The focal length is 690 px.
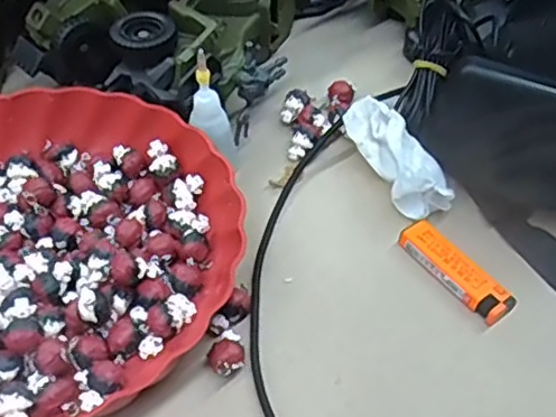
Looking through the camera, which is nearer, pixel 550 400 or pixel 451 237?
pixel 550 400

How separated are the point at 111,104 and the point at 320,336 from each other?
0.710ft

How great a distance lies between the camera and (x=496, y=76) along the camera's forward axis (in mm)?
442

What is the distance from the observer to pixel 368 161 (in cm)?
49.1

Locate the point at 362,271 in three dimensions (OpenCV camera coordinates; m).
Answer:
(0.055, 0.041, 0.442)

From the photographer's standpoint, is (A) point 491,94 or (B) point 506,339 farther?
(A) point 491,94

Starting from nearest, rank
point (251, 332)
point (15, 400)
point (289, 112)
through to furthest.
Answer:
point (15, 400) < point (251, 332) < point (289, 112)

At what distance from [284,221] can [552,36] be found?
215mm

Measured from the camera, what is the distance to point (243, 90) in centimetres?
49.3

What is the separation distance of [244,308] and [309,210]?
0.095 metres

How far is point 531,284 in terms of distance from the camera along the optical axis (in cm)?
42.7

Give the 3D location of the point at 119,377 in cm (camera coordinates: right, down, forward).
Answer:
(-8.6, 9.2, 37.7)

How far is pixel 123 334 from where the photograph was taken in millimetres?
392

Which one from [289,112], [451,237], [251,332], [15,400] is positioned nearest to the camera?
[15,400]

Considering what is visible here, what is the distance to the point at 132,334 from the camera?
1.290ft

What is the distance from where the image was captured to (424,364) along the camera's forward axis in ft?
1.287

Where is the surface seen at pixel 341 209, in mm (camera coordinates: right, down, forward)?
(44, 0, 474)

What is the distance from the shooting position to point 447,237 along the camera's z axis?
17.80 inches

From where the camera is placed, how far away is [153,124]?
18.77 inches

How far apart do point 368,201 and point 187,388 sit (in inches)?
7.11

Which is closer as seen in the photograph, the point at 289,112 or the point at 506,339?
the point at 506,339

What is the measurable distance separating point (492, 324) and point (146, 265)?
21.0 cm

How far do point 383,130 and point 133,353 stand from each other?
0.226m
